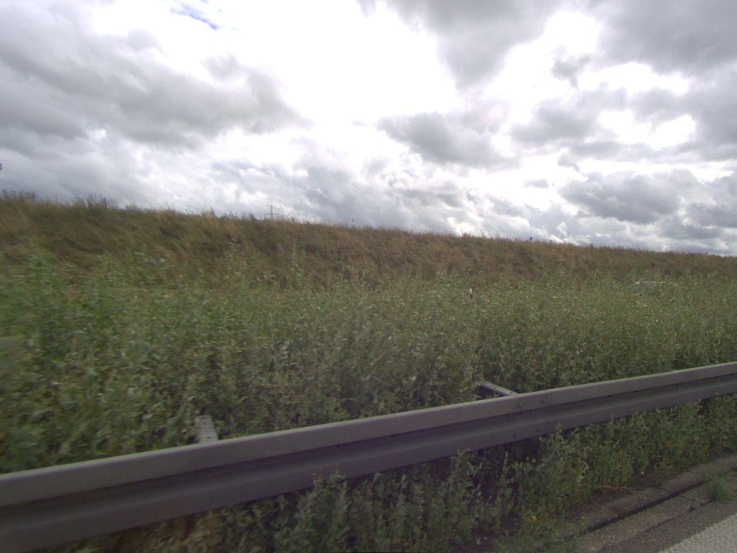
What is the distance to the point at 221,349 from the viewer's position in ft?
8.57

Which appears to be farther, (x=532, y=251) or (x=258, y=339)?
(x=532, y=251)

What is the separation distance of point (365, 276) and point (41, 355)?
23.6 m

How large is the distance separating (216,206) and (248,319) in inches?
994

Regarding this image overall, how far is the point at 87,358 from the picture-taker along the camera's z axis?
230cm

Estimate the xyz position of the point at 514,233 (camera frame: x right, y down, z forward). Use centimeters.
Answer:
(1265, -354, 3911)

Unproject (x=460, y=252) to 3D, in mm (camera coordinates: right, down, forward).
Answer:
(6647, -1665, 32421)

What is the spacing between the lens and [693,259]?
5159cm

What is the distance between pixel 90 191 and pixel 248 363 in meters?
26.1

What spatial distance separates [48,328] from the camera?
2546 millimetres

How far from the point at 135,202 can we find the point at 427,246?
58.8 ft

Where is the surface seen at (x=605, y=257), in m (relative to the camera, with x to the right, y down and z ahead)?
(22.08, -1.69, 41.63)

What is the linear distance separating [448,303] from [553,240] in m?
24.4

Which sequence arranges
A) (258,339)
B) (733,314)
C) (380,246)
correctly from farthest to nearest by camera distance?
(380,246)
(733,314)
(258,339)

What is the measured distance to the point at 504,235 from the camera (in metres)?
37.4

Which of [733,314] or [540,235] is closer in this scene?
[733,314]

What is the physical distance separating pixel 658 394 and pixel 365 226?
27821 mm

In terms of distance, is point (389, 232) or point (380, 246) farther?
point (389, 232)

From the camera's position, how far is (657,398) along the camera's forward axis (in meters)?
3.74

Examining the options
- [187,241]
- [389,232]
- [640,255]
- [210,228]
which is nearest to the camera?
[187,241]

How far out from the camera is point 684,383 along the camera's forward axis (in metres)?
3.97

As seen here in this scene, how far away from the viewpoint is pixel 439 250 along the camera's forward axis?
32129mm

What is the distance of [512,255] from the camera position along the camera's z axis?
3517 centimetres
